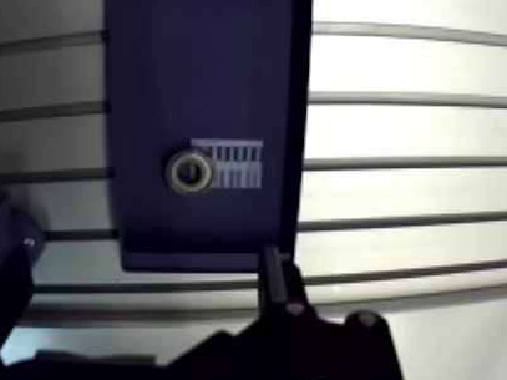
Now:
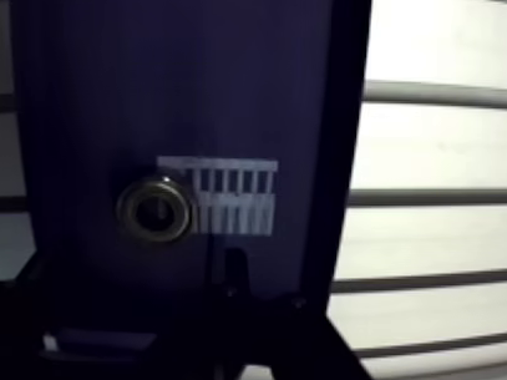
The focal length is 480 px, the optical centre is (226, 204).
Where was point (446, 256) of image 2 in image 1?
[379, 204]
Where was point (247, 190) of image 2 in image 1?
[244, 159]
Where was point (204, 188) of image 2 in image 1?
[219, 159]
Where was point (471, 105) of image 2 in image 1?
[385, 103]
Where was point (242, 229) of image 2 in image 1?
[242, 184]
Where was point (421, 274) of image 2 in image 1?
[363, 218]
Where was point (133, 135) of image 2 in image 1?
[176, 126]
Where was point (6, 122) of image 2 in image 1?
[95, 120]
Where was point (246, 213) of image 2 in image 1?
[244, 174]
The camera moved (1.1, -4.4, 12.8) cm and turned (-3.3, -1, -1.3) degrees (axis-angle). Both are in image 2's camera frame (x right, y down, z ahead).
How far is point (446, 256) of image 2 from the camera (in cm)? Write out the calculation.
In image 1: (379, 204)
Lens distortion: too large to triangulate
Estimated depth ≈ 22.7 cm
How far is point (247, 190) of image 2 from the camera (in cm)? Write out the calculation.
In image 1: (244, 159)
Lens distortion: small
Corrected for the turn = (244, 159) rotated by (3.3, 1, 1.3) degrees = (254, 131)
Shift in y = 131 - 190 = -59 px
Pixels from centre = 131 - 204 = -73 px
Depth = (focal length × move down - pixels from centre × move ahead) / shift = (480 × (-4.4) - (-73) × 12.8) / (-59) = (-2112 - (-934.4)) / (-59) = -1177.6 / (-59) = 20.0 cm
